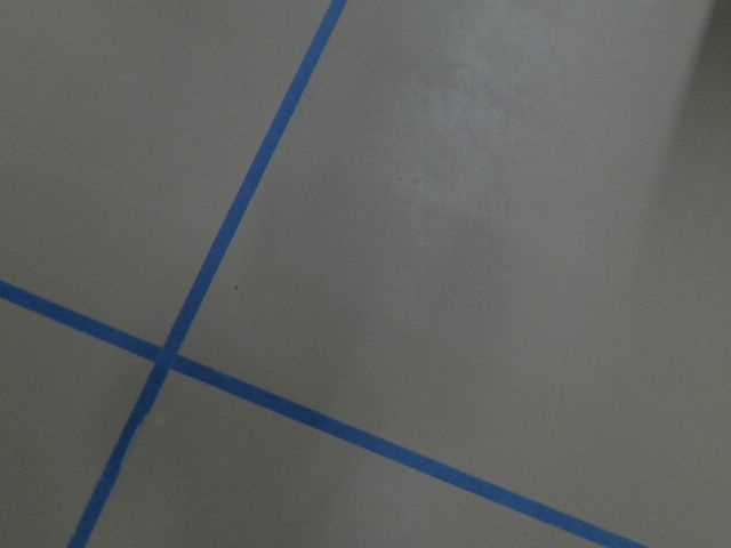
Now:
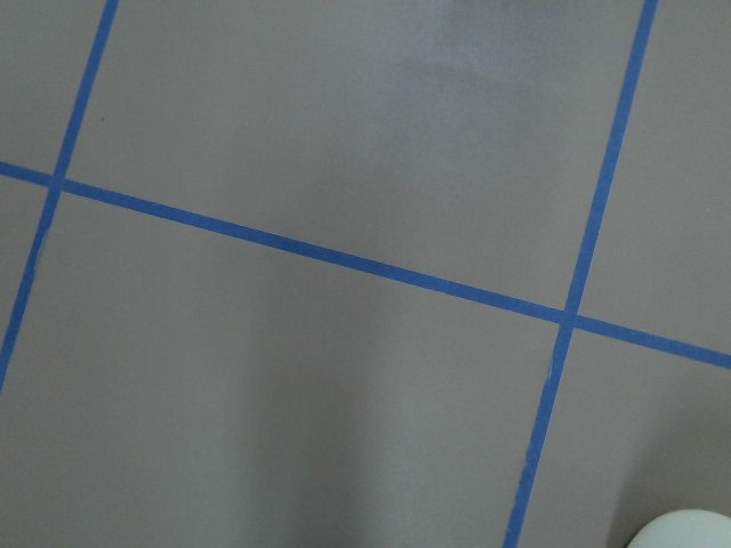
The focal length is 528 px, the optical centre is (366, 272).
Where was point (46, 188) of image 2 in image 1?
[151, 364]
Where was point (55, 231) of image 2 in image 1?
[154, 419]
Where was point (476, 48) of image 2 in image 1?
[663, 273]
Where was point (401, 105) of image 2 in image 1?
[580, 324]
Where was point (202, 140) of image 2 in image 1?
[351, 332]
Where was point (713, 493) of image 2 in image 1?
out of view
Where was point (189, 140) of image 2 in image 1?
[335, 330]
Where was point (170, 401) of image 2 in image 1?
out of view
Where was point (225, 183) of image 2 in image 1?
[373, 387]
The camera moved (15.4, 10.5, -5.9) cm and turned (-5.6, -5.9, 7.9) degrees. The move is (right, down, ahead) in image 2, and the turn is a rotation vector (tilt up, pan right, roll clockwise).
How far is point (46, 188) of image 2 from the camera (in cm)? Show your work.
Match in image 1: (151, 364)
Lens distortion: small
With the camera's turn undone = (151, 364) rotated by (5.6, 5.9, -7.9) degrees = (225, 333)
Shift in x = 225 - 46 = 179 px
Pixels from centre = 225 - 366 = -141 px
Depth = (focal length × move right - pixels from centre × move ahead) / shift = (528 × 15.4 - (-141) × (-5.9)) / 179 = (8131.2 - 831.9) / 179 = 7299.3 / 179 = 40.8 cm
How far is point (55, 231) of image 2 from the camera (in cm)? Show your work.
Match in image 1: (154, 419)
Lens distortion: small
With the camera's turn undone = (154, 419) rotated by (5.6, 5.9, -7.9) degrees = (236, 383)
Shift in x = 236 - 55 = 181 px
Pixels from centre = 236 - 366 = -130 px
Depth = (focal length × move right - pixels from centre × move ahead) / shift = (528 × 15.4 - (-130) × (-5.9)) / 181 = (8131.2 - 767) / 181 = 7364.2 / 181 = 40.7 cm
